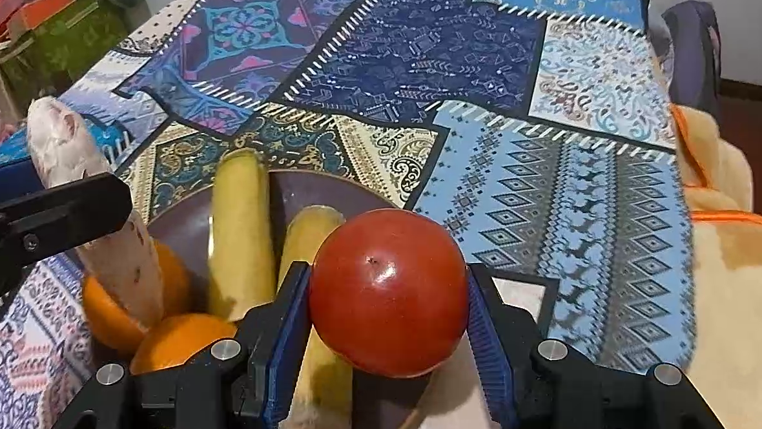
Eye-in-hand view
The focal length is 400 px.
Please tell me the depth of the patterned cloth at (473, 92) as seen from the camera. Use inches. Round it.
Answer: ~12in
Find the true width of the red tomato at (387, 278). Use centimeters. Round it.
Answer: ~4cm
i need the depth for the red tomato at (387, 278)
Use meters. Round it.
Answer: ~0.10m
